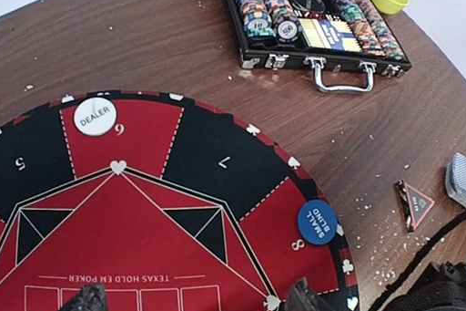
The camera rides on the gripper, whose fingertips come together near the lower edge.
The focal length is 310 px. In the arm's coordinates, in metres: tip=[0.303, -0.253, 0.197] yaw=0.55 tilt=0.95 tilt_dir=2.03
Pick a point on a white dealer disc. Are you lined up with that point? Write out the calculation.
White dealer disc: pixel (95, 118)
Where the gripper would land if lowered vertically: (175, 300)
Gap right in the picture ≈ -0.093 m
Gap up in the picture ≈ 0.181 m
Picture right, in the arm's axes = (cos(yaw), sin(yaw)) = (cos(0.55), sin(0.55)) = (0.853, 0.523)
Picture up, in the arm's axes = (-sin(yaw), cos(yaw)) = (-0.523, 0.853)
Move = gap right · picture right + gap up · picture up = -0.093 · (0.853, 0.523) + 0.181 · (-0.523, 0.853) = (-0.174, 0.106) m
Goal = tip + move = (0.303, -0.253) + (-0.174, 0.106) = (0.129, -0.147) m
Distance to move = √((-0.174)² + 0.106²) = 0.204 m
Lined up (within 0.02 m)? 0.204 ≥ 0.02, so no
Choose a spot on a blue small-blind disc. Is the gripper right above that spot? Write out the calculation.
Blue small-blind disc: pixel (317, 222)
Where the gripper would land if lowered vertically: (175, 300)
Gap right in the picture ≈ 0.147 m
Gap up in the picture ≈ 0.073 m
Picture right, in the arm's axes = (cos(yaw), sin(yaw)) = (cos(0.55), sin(0.55)) = (0.853, 0.523)
Picture up, in the arm's axes = (-sin(yaw), cos(yaw)) = (-0.523, 0.853)
Move = gap right · picture right + gap up · picture up = 0.147 · (0.853, 0.523) + 0.073 · (-0.523, 0.853) = (0.087, 0.139) m
Goal = tip + move = (0.303, -0.253) + (0.087, 0.139) = (0.390, -0.114) m
Distance to move = √(0.087² + 0.139²) = 0.164 m
Lined up (within 0.02 m)? 0.164 ≥ 0.02, so no
